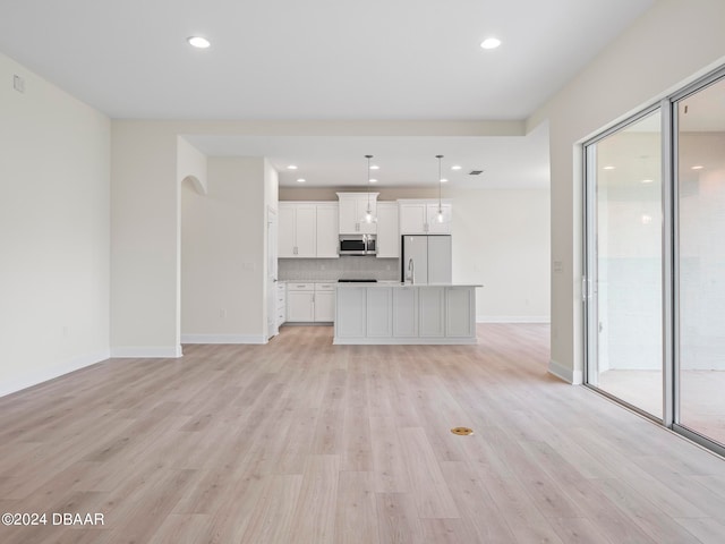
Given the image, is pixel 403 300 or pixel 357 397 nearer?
pixel 357 397

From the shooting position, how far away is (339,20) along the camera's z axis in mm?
3463

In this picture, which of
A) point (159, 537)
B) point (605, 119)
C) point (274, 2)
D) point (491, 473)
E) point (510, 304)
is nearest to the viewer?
point (159, 537)

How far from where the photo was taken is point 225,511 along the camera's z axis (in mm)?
2084

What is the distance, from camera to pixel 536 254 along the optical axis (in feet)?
32.2

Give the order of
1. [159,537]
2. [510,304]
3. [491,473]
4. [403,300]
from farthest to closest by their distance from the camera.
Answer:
[510,304], [403,300], [491,473], [159,537]

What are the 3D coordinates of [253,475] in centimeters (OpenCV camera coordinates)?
(-58, 108, 246)

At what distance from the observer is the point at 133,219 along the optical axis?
5805 millimetres

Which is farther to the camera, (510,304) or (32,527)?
(510,304)

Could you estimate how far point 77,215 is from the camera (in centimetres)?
509

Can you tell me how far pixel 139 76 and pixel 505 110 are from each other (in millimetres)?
3966

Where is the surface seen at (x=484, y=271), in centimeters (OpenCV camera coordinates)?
(258, -1, 980)

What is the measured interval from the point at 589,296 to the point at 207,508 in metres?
3.81

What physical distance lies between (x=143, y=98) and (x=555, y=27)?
416 centimetres

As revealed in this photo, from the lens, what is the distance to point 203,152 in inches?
262

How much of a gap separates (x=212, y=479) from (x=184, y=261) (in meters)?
5.09

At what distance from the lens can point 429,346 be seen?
6734mm

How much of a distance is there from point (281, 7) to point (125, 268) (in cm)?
394

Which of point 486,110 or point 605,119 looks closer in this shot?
point 605,119

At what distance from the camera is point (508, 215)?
9812 millimetres

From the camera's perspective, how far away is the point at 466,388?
14.3 ft

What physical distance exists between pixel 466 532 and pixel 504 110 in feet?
15.7

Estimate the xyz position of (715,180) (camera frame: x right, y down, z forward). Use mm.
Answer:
(2187, -565, 2863)
